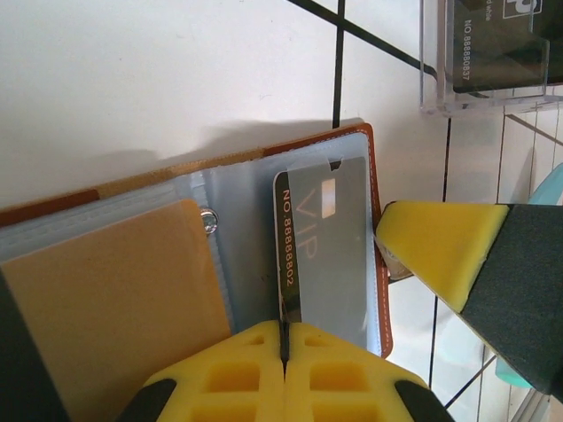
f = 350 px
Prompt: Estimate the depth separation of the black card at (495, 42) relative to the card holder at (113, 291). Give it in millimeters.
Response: About 98 millimeters.

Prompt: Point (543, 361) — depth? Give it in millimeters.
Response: Estimated at 99 millimeters.

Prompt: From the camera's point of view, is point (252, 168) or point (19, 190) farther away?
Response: It's point (252, 168).

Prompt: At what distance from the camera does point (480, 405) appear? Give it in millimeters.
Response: 282 millimeters from the camera.

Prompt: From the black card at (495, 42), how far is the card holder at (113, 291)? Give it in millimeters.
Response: About 187 millimeters.

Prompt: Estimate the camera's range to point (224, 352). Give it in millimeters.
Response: The camera is 74 millimeters from point (224, 352).

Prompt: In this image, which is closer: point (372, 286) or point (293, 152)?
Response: That's point (293, 152).

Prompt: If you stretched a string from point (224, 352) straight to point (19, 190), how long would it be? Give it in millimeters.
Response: Somewhere around 51 millimeters.

